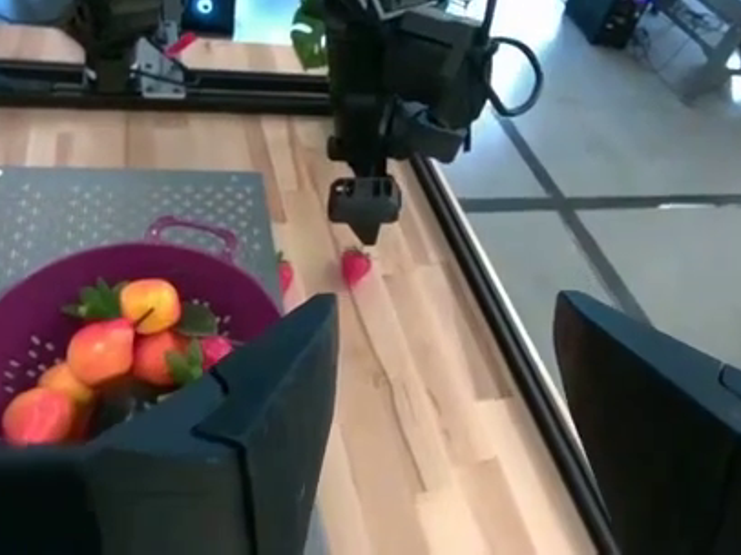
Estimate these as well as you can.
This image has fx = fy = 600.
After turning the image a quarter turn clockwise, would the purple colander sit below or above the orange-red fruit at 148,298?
Above

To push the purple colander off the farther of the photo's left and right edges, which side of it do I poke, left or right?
Left

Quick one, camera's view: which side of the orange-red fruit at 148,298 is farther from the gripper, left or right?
Left

